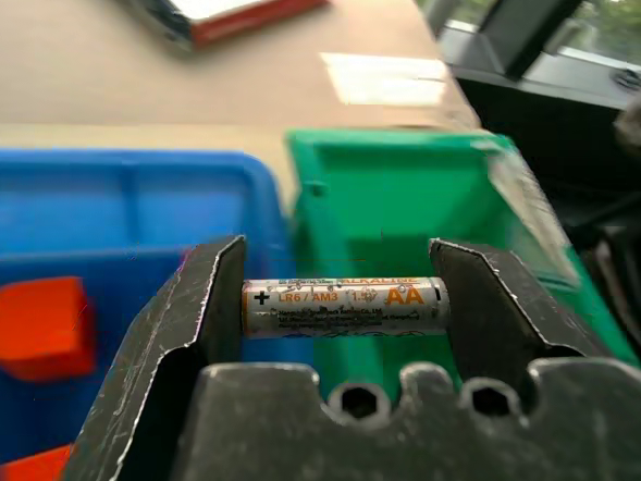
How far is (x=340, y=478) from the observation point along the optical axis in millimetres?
48

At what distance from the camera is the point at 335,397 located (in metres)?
0.061

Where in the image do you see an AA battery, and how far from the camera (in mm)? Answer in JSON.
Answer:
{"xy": [344, 307], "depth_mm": 97}

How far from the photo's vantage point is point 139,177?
0.181 metres

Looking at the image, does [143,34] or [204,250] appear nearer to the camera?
[204,250]

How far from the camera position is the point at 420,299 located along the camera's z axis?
0.320 feet

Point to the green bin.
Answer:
[401,200]

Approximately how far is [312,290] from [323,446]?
0.049 meters

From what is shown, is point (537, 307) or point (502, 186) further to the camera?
point (502, 186)

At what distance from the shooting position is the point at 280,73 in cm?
33.6

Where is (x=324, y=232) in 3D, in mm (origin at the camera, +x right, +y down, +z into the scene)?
(2, -3, 163)

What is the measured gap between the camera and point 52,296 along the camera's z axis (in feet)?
0.531

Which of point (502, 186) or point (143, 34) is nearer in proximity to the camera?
point (502, 186)

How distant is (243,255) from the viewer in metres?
0.104

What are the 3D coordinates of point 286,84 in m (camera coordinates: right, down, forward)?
(-0.026, -0.121, 0.331)

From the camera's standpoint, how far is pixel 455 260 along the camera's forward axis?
9.7cm

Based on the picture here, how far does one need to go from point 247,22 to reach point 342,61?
8.6cm

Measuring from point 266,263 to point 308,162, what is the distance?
46 millimetres
